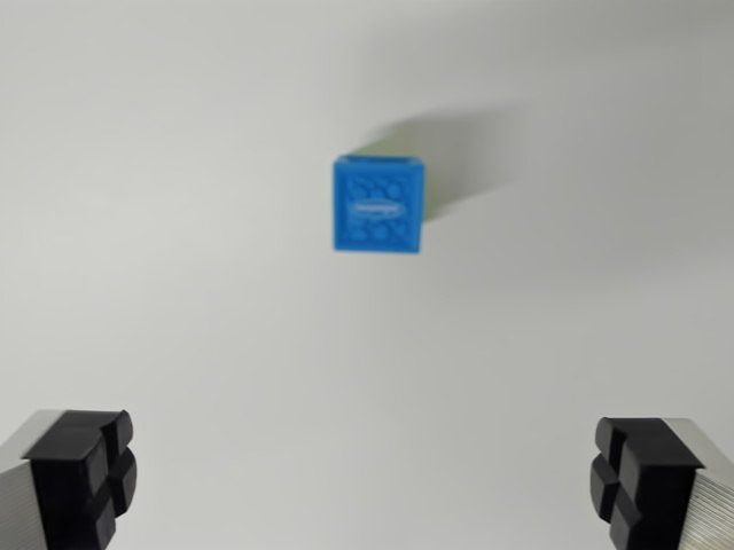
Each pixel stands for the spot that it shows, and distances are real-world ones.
The direct distance between point x=139, y=518 and point x=524, y=105 works out to 48.6 cm.
The estimated depth of point x=447, y=477 from the camera is 51.8 cm.
The actual distance between point x=163, y=174 and point x=617, y=324 is close to 37.9 cm.
The segment joining point x=100, y=329 and point x=447, y=477 has a length of 32.3 cm.
Behind point x=524, y=105, at a greater camera distance, sits point x=139, y=518, by 10.5 cm.
From the viewpoint of this photo, point x=163, y=174 is 44.5 cm away.
Point x=617, y=324 sits 47.5 cm from the camera.
